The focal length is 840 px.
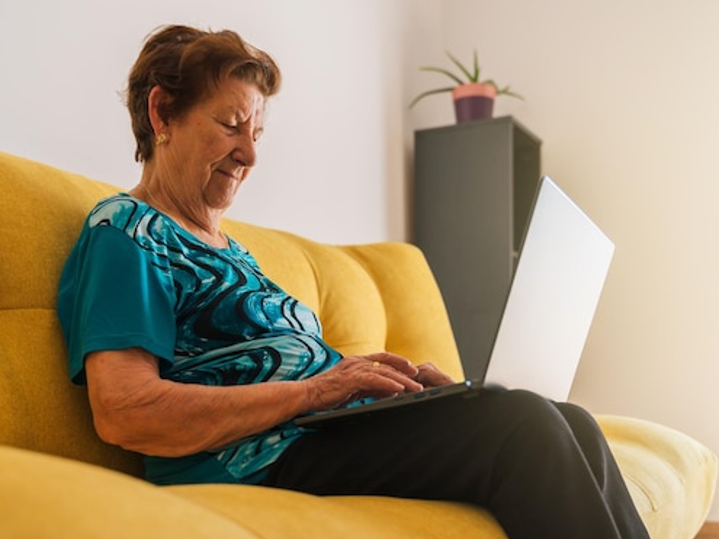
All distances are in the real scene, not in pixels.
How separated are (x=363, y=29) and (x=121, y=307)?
2.06 m

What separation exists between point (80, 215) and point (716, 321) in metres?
2.45

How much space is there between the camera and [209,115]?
1301mm

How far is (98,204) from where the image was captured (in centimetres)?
116

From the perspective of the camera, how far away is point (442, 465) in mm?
1048

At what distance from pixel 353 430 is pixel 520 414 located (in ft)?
0.72

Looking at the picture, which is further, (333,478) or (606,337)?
(606,337)

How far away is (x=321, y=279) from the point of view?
1878 mm

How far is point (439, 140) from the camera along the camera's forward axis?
122 inches

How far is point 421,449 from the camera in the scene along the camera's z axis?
106cm

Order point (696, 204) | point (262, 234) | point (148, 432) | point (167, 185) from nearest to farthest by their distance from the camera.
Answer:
point (148, 432)
point (167, 185)
point (262, 234)
point (696, 204)

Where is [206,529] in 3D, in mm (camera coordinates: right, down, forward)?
(-104, 177, 572)

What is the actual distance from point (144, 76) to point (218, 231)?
27 cm

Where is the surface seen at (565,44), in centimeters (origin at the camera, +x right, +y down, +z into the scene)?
(80, -87, 325)

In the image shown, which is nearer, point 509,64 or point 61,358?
point 61,358

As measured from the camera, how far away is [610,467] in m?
1.08

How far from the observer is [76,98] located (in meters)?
1.61

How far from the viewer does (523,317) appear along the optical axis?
3.52 ft

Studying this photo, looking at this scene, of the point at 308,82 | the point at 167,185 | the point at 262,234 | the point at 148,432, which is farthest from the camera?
the point at 308,82

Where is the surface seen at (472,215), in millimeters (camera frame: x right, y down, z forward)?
(408, -193, 3016)

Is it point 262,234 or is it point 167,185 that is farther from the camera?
point 262,234

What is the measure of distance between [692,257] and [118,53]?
7.14ft

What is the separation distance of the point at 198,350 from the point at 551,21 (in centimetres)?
258
